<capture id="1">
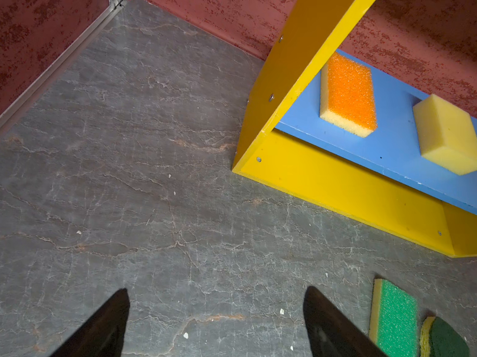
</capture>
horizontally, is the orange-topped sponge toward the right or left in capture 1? right
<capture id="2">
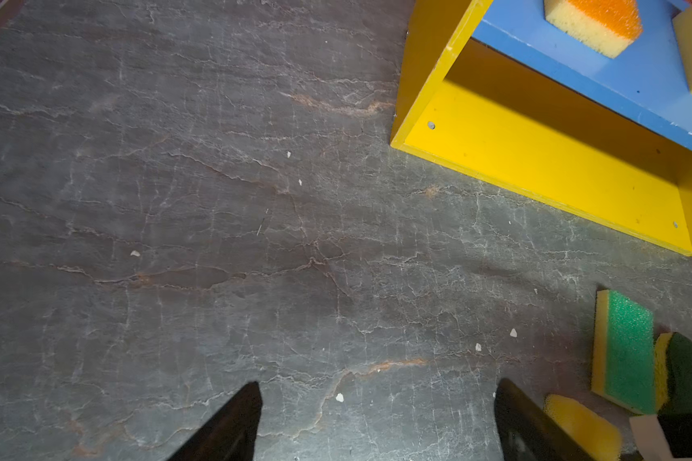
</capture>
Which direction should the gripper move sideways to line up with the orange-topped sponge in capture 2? right
